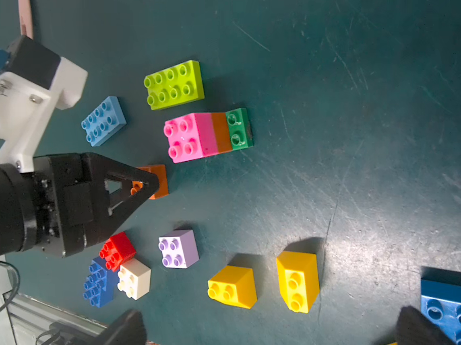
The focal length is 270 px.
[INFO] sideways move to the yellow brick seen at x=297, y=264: 0.025 meters to the right
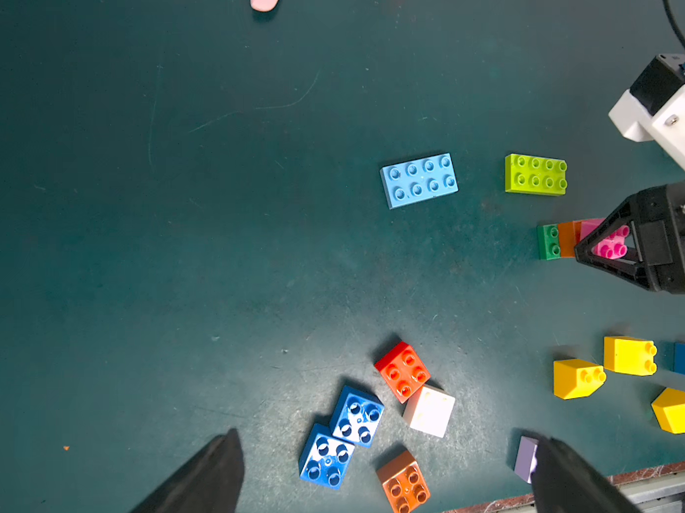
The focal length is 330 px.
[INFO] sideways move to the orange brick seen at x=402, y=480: 0.011 meters to the right
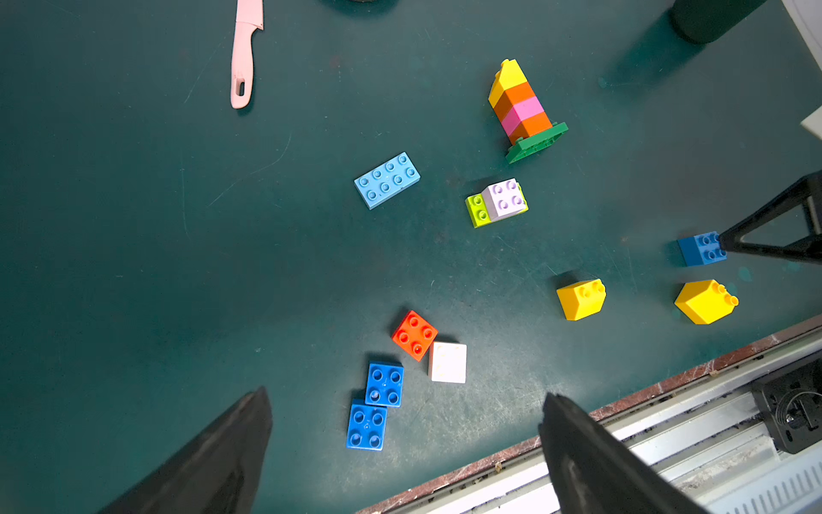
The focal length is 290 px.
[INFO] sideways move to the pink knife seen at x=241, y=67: 0.177 meters to the left
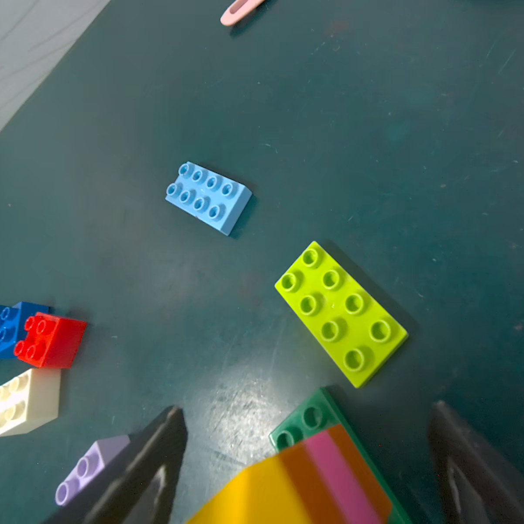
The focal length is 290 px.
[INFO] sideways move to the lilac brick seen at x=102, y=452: 0.107 meters to the left
